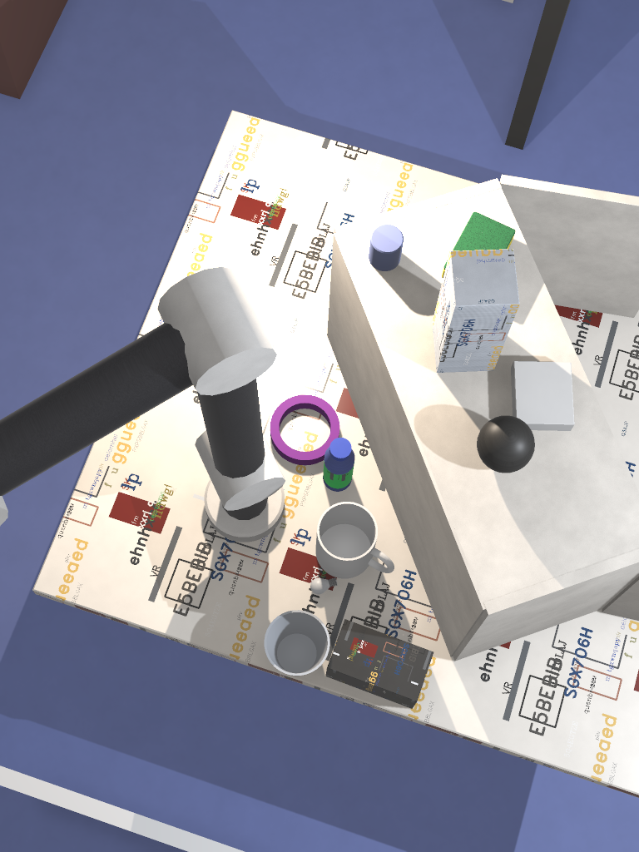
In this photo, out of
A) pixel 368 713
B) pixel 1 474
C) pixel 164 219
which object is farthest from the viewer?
pixel 164 219

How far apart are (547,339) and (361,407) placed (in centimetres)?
34.6

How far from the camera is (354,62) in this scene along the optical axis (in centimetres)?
287.7

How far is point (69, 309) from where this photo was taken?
265.6 centimetres

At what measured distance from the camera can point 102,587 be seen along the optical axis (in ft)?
5.908

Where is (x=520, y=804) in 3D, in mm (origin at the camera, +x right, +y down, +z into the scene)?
(369, 695, 2336)

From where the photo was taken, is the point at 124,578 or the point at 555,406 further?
the point at 124,578

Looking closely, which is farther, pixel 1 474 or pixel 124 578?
pixel 124 578

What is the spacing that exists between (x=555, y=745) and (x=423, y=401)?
21.10 inches

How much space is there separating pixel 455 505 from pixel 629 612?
0.403 metres

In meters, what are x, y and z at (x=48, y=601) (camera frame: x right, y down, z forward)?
(-0.520, 0.337, 2.447)

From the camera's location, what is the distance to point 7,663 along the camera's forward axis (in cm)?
240.5

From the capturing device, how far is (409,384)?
1567mm

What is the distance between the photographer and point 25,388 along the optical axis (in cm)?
259.4

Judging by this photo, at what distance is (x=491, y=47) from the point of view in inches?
114.15

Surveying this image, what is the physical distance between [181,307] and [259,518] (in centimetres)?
62.4

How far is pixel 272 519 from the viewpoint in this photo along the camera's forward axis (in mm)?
1803
